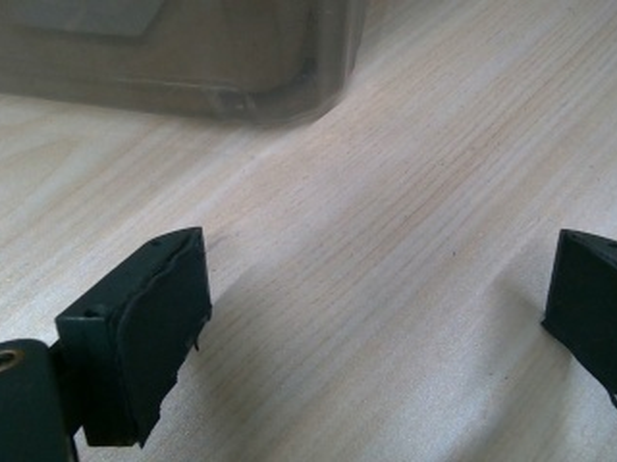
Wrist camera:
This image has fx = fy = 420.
**Find the depth of the point at (x=110, y=101).**
14.0 cm

**Tell me how far into the scene the point at (x=284, y=303) sits, measured from the camera.**
10.5 cm

**Give me the range from the camera to the point at (x=261, y=268).**
10.9 cm

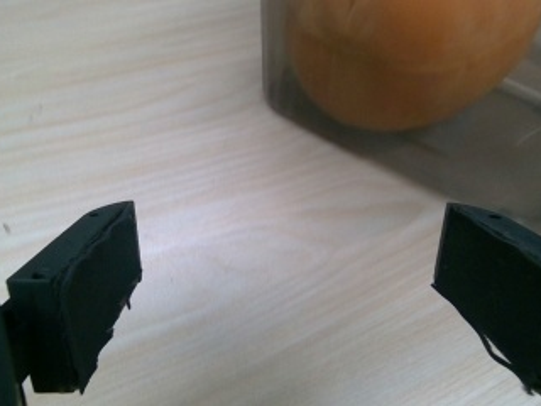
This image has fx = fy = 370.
**Find the depth of the point at (x=531, y=335).**
6.8 cm

**Tell me how far into the scene the point at (x=360, y=71) sits, measured from the camera.**
17.9 cm

**Give me the range from the camera to the point at (x=403, y=225).**
20.1 cm

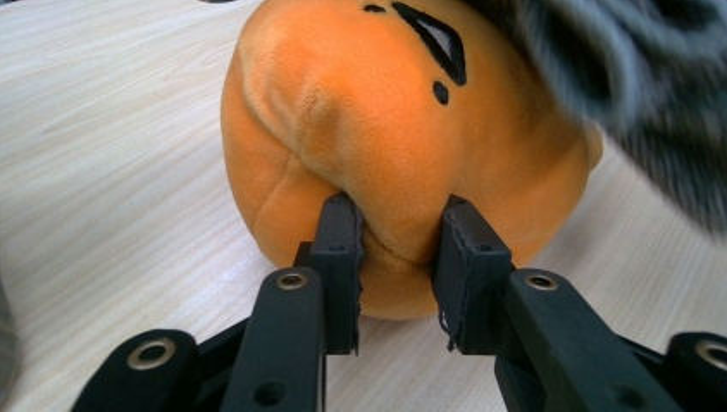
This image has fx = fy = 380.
**Find the depth of the point at (x=707, y=33).**
8.3 cm

**Tell me how far into the scene the point at (x=693, y=121) sits, measured from the camera.**
9.2 cm

**Give me the range from the camera to the point at (x=193, y=252).**
16.9 cm

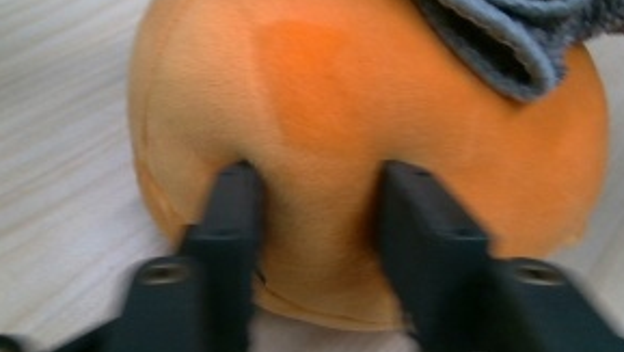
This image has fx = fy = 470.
**Find the depth of the point at (x=480, y=199).**
10.3 cm

**Tell me how far into the scene the point at (x=234, y=167) sits, measured from the camera.**
9.3 cm

**Give me the range from the camera to the point at (x=437, y=74).**
9.5 cm

